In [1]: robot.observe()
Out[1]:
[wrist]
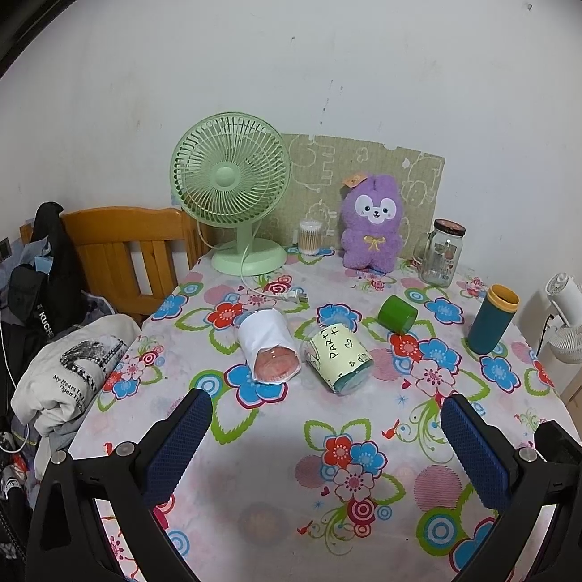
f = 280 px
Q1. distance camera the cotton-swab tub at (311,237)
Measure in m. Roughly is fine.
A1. 0.63

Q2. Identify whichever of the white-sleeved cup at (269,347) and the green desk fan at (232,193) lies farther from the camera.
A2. green desk fan

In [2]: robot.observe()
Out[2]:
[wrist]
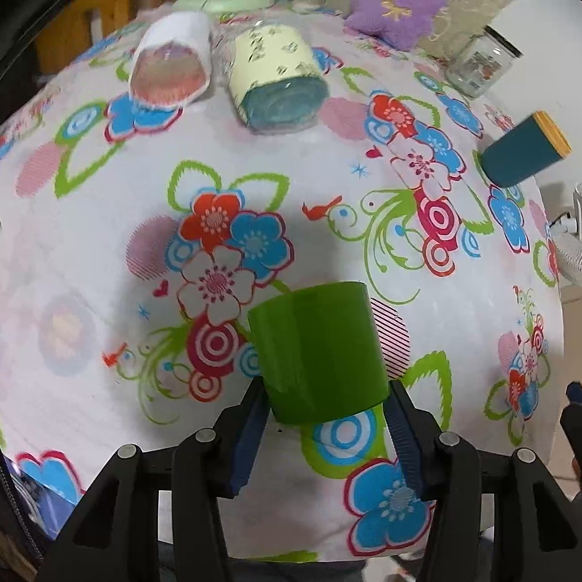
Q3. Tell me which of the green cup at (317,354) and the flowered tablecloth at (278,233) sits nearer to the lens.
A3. green cup

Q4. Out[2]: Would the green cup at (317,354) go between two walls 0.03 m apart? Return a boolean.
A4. False

